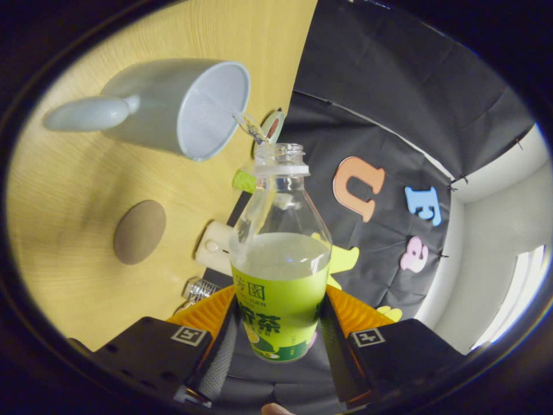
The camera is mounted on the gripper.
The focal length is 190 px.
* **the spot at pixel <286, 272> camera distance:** 86 mm.
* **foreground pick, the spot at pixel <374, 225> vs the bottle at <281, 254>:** The bottle at <281, 254>.
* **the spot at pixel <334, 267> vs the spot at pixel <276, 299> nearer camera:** The spot at pixel <276, 299>.
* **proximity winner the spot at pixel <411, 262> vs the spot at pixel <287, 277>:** The spot at pixel <287, 277>.
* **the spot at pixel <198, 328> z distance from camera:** 71 mm.
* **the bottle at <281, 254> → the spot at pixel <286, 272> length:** 11 mm.
